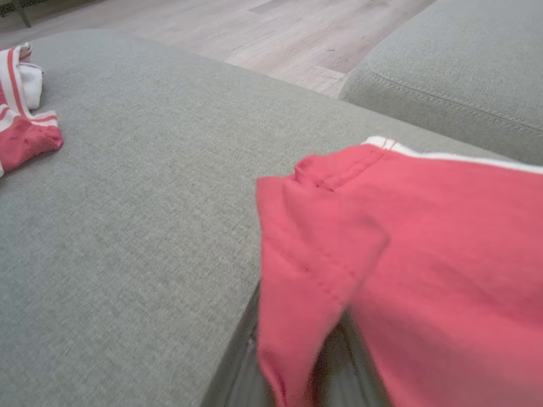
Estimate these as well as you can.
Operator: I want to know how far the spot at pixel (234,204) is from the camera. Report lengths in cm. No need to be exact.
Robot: 18
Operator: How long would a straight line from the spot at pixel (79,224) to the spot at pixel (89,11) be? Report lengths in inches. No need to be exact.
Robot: 77
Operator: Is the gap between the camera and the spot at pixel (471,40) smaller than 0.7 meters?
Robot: yes
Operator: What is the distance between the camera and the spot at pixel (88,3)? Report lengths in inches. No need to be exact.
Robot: 69
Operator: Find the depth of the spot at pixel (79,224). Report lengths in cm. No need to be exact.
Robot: 18
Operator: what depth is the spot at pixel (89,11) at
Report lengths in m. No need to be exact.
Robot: 1.67
